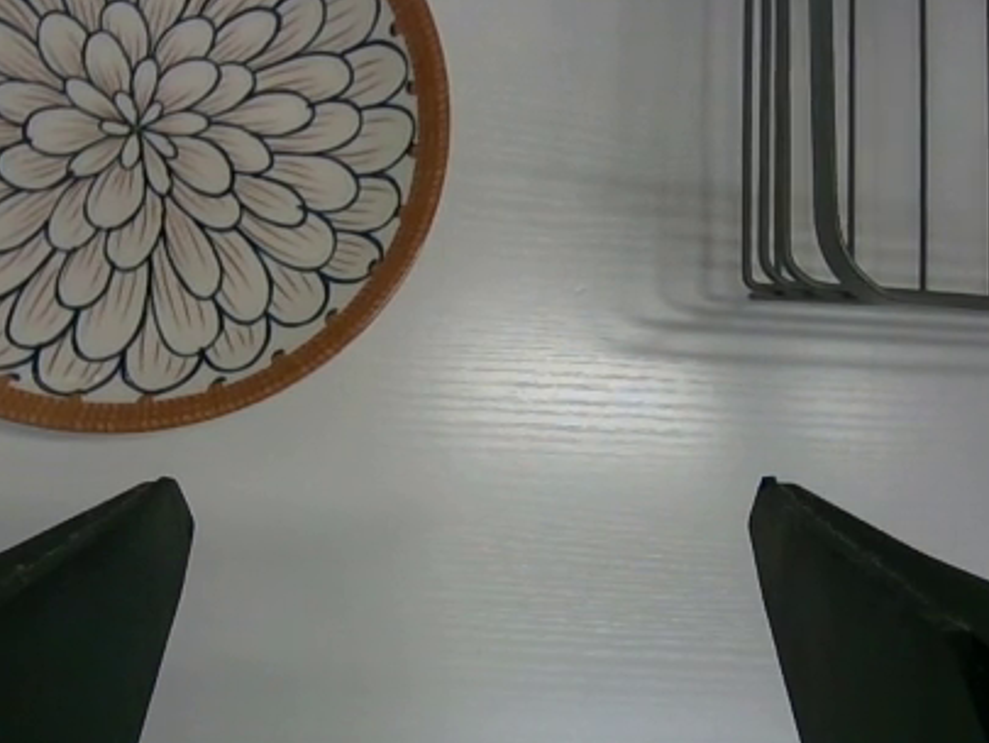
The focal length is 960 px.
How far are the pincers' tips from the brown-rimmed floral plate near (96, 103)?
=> Roughly 24.1 cm.
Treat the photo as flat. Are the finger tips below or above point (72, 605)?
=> Above.
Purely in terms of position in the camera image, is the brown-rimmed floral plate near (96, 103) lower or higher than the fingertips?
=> Higher.
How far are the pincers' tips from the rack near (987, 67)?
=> Roughly 35.1 cm.
